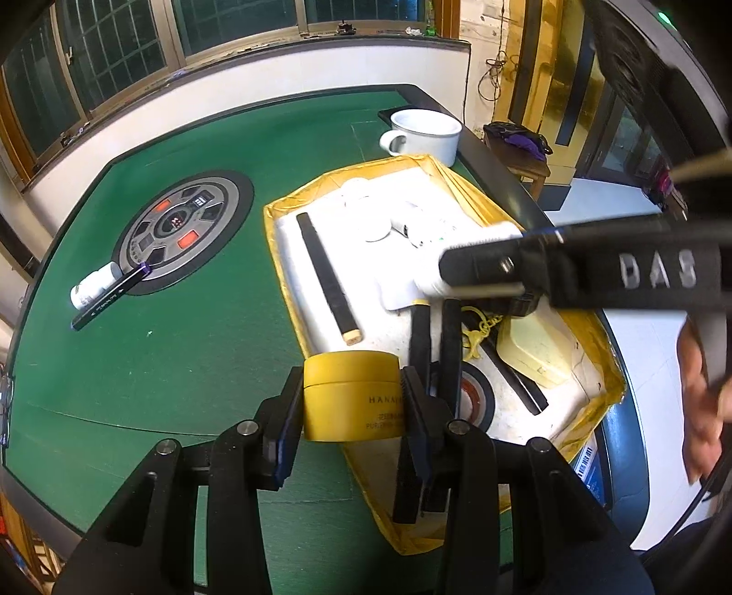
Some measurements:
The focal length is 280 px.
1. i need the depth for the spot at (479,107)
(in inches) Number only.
45.5
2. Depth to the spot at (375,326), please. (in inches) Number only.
8.2
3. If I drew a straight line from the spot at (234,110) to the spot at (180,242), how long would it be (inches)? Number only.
18.7
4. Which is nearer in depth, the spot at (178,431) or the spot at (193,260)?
spot at (178,431)
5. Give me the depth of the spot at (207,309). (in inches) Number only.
9.1
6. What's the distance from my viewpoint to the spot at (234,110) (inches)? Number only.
20.8
